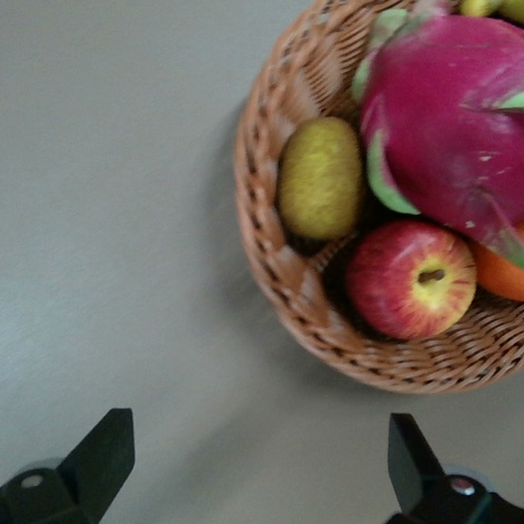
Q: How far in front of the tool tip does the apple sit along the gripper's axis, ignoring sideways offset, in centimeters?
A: Approximately 7.7 cm.
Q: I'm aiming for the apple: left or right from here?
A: Right.
